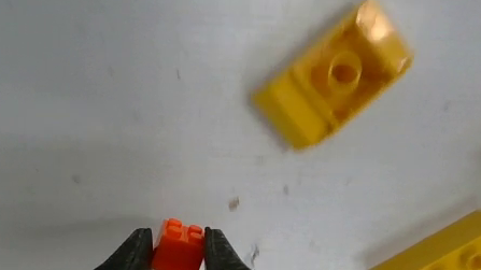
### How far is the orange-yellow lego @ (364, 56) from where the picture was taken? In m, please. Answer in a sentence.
Along the camera's viewing axis, the orange-yellow lego @ (364, 56) is 0.165 metres out.

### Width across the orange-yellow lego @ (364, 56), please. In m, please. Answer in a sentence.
Width-wise, the orange-yellow lego @ (364, 56) comes in at 0.032 metres.

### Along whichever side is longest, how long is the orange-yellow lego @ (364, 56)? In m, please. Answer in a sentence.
The longest measurement of the orange-yellow lego @ (364, 56) is around 0.060 metres.

